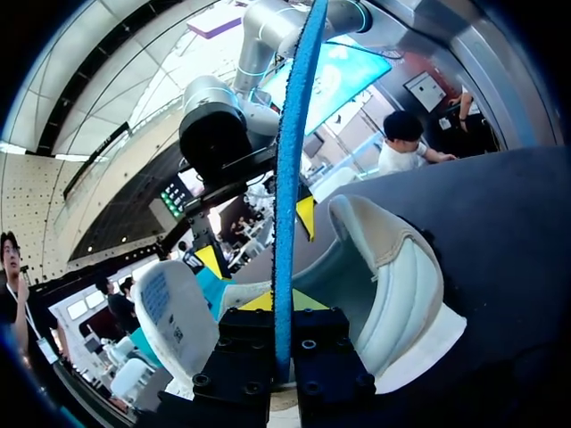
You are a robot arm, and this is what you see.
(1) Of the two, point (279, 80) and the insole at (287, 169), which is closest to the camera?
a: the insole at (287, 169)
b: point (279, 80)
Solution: a: the insole at (287, 169)
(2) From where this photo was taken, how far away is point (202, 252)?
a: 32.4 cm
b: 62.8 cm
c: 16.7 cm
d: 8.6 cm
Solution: c: 16.7 cm
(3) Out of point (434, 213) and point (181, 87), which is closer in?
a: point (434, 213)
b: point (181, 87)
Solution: a: point (434, 213)
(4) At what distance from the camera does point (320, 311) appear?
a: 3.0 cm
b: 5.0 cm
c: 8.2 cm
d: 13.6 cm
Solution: c: 8.2 cm
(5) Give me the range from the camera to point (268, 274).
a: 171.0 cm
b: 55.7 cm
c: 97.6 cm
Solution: b: 55.7 cm
